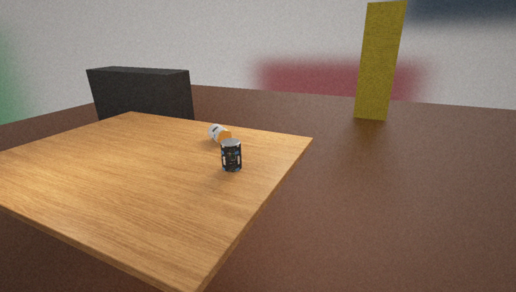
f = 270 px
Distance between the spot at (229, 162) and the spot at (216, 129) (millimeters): 291 millimetres
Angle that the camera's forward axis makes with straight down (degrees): 67°
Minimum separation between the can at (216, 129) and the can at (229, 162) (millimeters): 181 millimetres
